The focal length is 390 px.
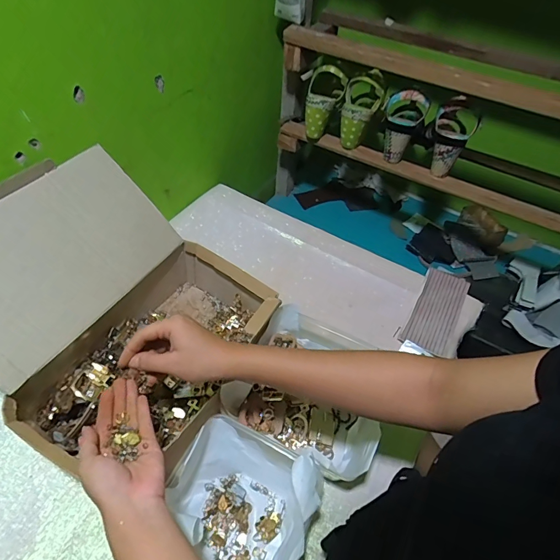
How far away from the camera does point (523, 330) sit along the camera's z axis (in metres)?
0.856

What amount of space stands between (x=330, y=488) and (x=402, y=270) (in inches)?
16.71

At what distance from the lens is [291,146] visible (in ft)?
3.049

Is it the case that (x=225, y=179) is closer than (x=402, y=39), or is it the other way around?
(x=402, y=39)

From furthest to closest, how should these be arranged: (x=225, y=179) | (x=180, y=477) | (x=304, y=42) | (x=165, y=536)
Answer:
(x=225, y=179)
(x=304, y=42)
(x=180, y=477)
(x=165, y=536)

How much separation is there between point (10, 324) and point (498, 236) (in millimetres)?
1098

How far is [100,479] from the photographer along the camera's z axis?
0.345m

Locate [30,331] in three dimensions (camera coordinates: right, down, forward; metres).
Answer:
(-0.313, 0.064, 0.482)

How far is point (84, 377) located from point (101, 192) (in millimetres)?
267

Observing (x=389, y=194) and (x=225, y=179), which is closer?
(x=225, y=179)

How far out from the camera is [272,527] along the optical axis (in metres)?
0.470

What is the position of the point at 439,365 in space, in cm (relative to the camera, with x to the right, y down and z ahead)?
(15.2, 8.1, 36.8)

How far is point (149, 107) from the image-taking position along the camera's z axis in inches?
25.80

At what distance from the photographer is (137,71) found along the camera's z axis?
600 millimetres

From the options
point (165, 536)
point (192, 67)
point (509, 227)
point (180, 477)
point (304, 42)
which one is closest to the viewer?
point (165, 536)

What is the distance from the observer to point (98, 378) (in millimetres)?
533

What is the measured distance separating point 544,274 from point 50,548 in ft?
3.556

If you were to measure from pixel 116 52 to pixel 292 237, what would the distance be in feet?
1.425

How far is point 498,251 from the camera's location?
1047 millimetres

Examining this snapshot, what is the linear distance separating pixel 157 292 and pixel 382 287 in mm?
413

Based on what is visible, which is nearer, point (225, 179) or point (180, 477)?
point (180, 477)

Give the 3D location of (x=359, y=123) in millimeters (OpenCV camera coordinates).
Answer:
(165, -323, 798)

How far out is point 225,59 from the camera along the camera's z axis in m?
0.763
